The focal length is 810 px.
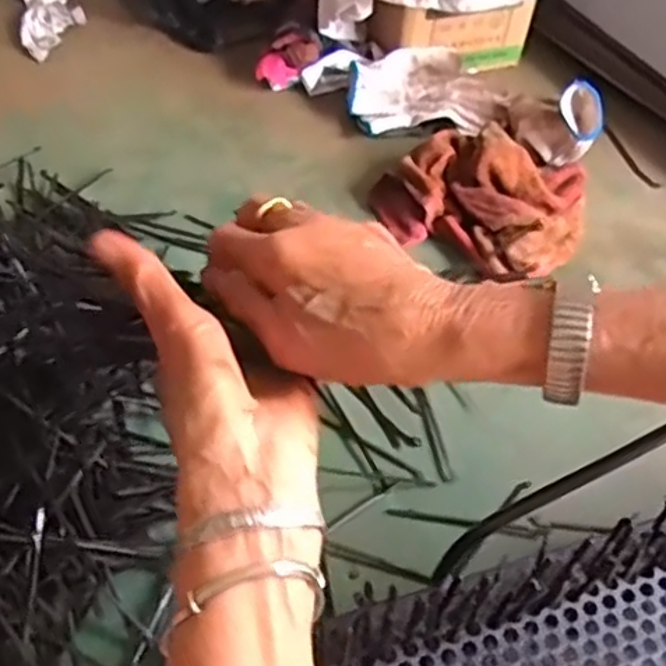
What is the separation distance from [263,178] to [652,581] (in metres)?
0.497

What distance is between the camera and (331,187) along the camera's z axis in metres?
0.772

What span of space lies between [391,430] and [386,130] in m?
0.362

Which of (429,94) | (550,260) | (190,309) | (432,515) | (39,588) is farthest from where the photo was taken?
(429,94)

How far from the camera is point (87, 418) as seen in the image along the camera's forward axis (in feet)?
1.841

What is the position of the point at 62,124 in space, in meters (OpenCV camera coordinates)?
(-0.270, -0.208, 0.798)

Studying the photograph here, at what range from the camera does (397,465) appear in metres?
0.574

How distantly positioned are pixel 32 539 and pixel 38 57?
0.596 metres

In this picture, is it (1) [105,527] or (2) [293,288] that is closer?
(2) [293,288]

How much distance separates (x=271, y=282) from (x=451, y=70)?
0.612 metres

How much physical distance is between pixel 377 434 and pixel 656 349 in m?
0.306

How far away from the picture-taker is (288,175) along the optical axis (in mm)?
776

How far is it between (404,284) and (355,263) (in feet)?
0.075

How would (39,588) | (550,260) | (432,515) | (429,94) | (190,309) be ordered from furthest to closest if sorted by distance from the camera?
1. (429,94)
2. (550,260)
3. (432,515)
4. (39,588)
5. (190,309)

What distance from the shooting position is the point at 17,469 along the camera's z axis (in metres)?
0.481

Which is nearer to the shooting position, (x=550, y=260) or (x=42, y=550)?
(x=42, y=550)

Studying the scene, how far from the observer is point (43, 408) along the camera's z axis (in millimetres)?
544

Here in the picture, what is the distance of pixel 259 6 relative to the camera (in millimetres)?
965

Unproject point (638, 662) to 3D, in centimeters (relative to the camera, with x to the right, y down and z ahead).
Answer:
(15.3, 16.5, 41.1)

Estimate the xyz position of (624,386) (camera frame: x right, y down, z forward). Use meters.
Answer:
(0.112, 0.020, 0.312)

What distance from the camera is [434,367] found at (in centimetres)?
32.3

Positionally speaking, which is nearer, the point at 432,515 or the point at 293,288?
the point at 293,288

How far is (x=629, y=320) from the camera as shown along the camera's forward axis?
0.304 m
